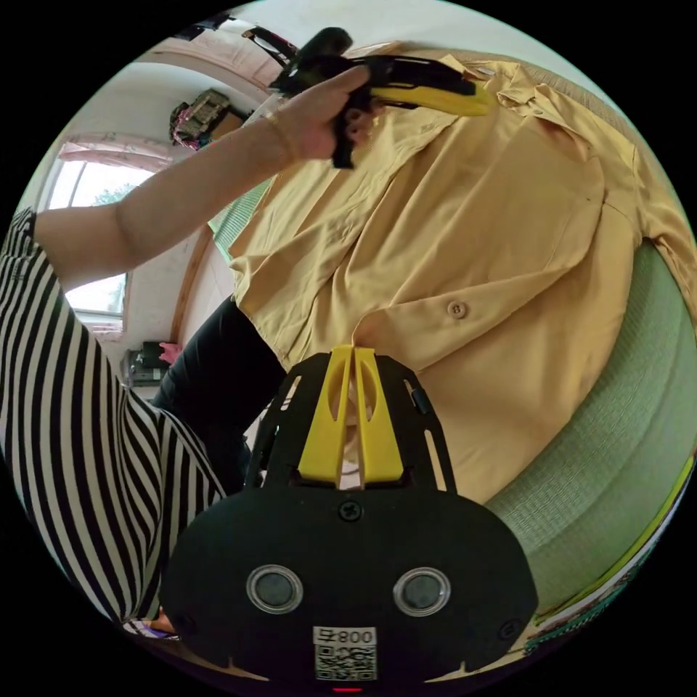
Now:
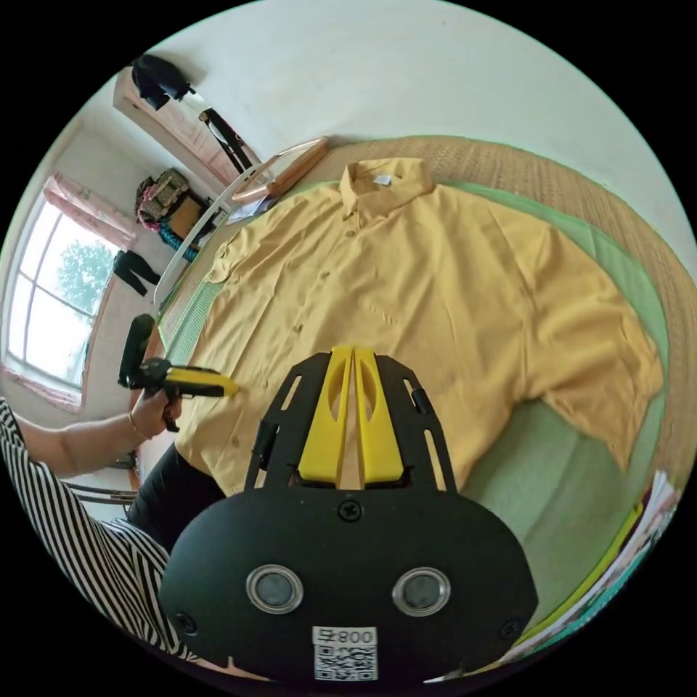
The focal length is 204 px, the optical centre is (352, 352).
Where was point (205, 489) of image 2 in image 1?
[253, 361]
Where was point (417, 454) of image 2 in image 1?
on the gripper
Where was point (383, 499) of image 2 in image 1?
on the gripper
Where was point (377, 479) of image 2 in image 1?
on the gripper
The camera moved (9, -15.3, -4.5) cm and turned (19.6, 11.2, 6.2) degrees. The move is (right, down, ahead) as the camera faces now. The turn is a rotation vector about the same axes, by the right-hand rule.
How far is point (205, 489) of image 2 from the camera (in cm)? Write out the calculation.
In image 1: (253, 361)
Lens distortion: too large to triangulate
Depth by eye ≈ 31.6 cm
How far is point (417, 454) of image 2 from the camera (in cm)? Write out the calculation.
In image 1: it moves with the camera, so can't triangulate
Depth by eye ≈ 6.4 cm
